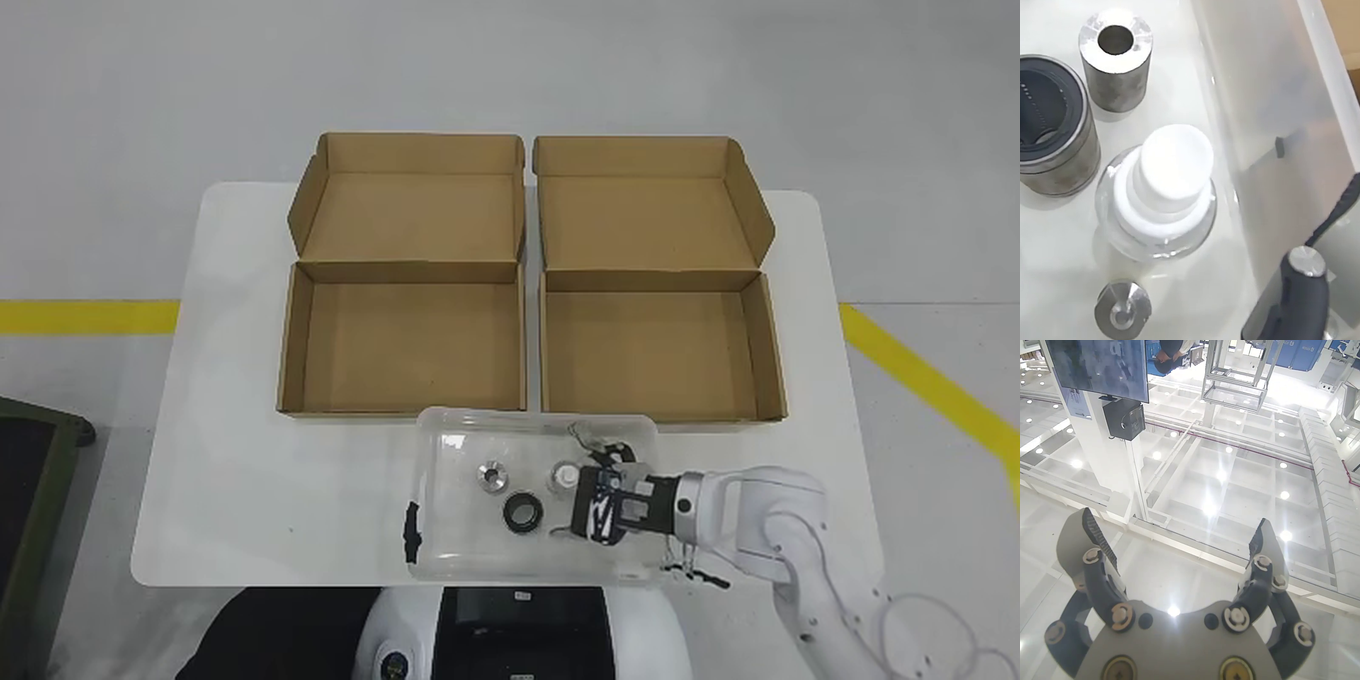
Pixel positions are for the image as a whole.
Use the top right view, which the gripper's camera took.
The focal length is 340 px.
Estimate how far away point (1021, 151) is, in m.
0.137
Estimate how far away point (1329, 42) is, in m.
0.122
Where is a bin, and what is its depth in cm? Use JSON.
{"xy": [1311, 18], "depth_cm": 12.6}
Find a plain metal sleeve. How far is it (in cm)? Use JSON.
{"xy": [1118, 63], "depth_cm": 16.9}
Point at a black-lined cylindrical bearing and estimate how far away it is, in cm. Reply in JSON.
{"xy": [1030, 133], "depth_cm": 19.5}
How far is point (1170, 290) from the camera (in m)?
0.191
